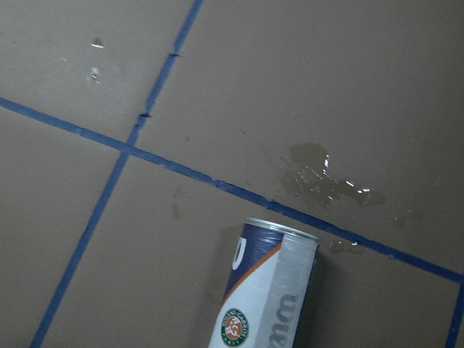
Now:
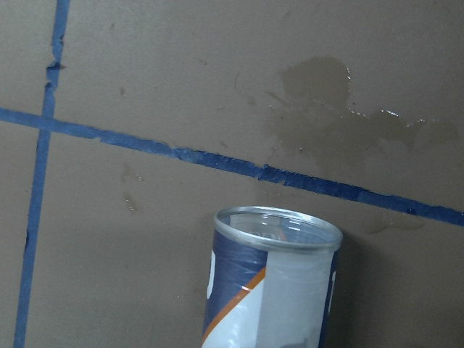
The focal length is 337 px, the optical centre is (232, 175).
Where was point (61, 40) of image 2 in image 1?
[153, 100]
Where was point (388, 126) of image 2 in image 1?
[347, 189]
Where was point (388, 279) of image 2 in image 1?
[341, 286]
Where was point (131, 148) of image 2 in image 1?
[185, 175]
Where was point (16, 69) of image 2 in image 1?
[116, 110]
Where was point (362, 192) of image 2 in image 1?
[329, 226]
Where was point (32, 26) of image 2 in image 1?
[135, 88]
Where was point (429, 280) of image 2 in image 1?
[366, 289]
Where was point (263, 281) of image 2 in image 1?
[279, 251]
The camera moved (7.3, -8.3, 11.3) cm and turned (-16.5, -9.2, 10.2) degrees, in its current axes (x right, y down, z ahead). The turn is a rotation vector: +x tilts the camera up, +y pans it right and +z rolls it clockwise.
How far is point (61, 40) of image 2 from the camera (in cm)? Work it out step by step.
Match in image 1: (153, 100)
Lens distortion: small
With the camera's turn undone = (153, 100) rotated by (16.5, 9.2, -10.2) degrees = (181, 5)
Shift in x = 181 - 61 = 120 px
Pixels from centre = 181 - 232 = -51 px
Depth = (focal length * move right - pixels from centre * move ahead) / shift = (337 * 7.3 - (-51) * 11.3) / 120 = (2460.1 - (-576.3)) / 120 = 3036.4 / 120 = 25.3 cm
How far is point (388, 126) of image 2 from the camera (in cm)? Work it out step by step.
Match in image 1: (347, 189)
Lens distortion: small
With the camera's turn undone = (347, 189) rotated by (16.5, 9.2, -10.2) degrees = (409, 59)
Shift in y = 59 - 126 = -67 px
Pixels from centre = 59 - 175 = -116 px
Depth = (focal length * move down - pixels from centre * move ahead) / shift = (337 * (-8.3) - (-116) * 11.3) / (-67) = (-2797.1 - (-1310.8)) / (-67) = -1486.3 / (-67) = 22.2 cm
